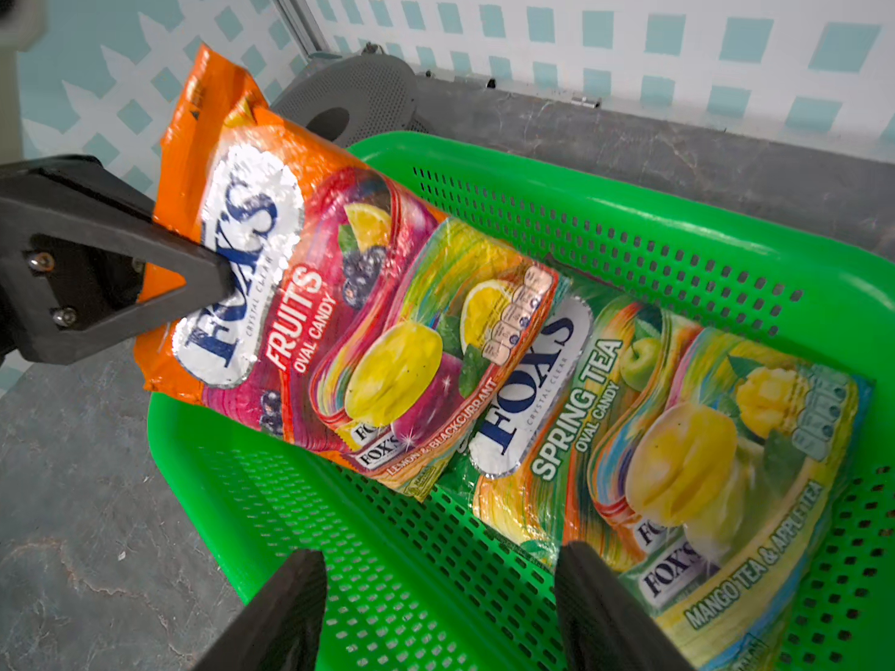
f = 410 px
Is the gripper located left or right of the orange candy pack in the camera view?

Right

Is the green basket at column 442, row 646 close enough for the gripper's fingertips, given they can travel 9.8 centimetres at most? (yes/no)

No

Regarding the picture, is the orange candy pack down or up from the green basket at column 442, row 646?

Up

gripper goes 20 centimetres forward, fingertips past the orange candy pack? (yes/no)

Yes

